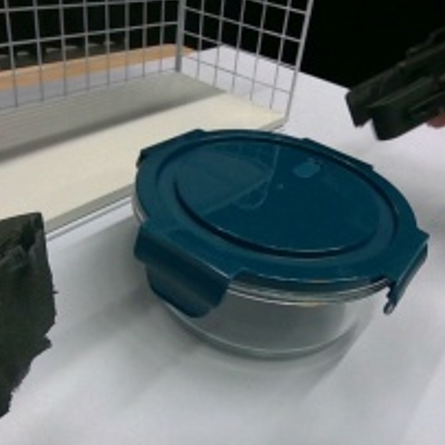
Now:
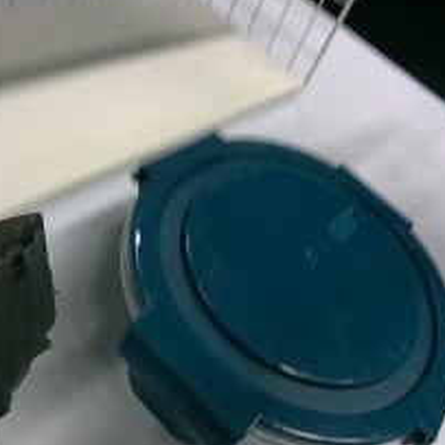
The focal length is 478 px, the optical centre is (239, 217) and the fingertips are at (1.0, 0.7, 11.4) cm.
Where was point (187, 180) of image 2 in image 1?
[177, 156]
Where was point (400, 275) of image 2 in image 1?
[359, 192]
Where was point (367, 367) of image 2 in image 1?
[335, 242]
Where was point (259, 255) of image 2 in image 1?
[237, 188]
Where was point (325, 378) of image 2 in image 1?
[299, 249]
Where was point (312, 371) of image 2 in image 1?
[286, 244]
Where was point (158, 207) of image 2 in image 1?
[155, 172]
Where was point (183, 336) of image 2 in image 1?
[179, 232]
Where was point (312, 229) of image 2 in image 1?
[280, 172]
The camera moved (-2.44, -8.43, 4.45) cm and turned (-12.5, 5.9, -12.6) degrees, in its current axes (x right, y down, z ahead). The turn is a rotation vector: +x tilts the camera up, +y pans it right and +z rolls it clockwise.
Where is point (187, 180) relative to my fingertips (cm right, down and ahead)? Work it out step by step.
Same point in image 1: (177, 156)
Lens distortion: small
Without the rotation = (177, 156) rotated by (12.5, -5.9, 12.6) degrees = (149, 25)
Parallax in y = 25 − 180 = -155 px
Pixels from centre = 25 − 217 = -192 px
Depth = (focal length × move down − pixels from centre × move ahead) / parallax = (478 × (-8.43) − (-192) × 4.45) / (-155) = (-4029.54 − (-854.4)) / (-155) = -3175.14 / (-155) = 20.5 cm
Right of the camera = (x − centre x) × depth / focal length = (187 − 239) × 20.5 / 478 = -2.2 cm
Down from the camera = (y − centre y) × depth / focal length = (180 − 217) × 20.5 / 478 = -1.6 cm
Offset = (right, down, depth) − fingertips = (-2.2, -1.6, 20.5) − (1.0, 0.7, 11.4) = (-3.2, -2.3, 9.1) cm
Would closing now pinch that exact spot? no
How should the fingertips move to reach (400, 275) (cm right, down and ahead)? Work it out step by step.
Same point in image 1: (359, 192)
Lens distortion: small
Without the rotation = (359, 192) rotated by (12.5, -5.9, 12.6) degrees = (325, 109)
Parallax in y = 109 − 275 = -166 px
Pixels from centre = 109 − 217 = -108 px
Depth = (focal length × move down − pixels from centre × move ahead) / parallax = (478 × (-8.43) − (-108) × 4.45) / (-166) = (-4029.54 − (-480.6)) / (-166) = -3548.94 / (-166) = 21.4 cm
Right of the camera = (x − centre x) × depth / focal length = (400 − 239) × 21.4 / 478 = 7.2 cm
Down from the camera = (y − centre y) × depth / focal length = (275 − 217) × 21.4 / 478 = 2.6 cm
Offset = (right, down, depth) − fingertips = (7.2, 2.6, 21.4) − (1.0, 0.7, 11.4) = (6.2, 1.9, 10.0) cm
Would closing now pinch that exact spot? no
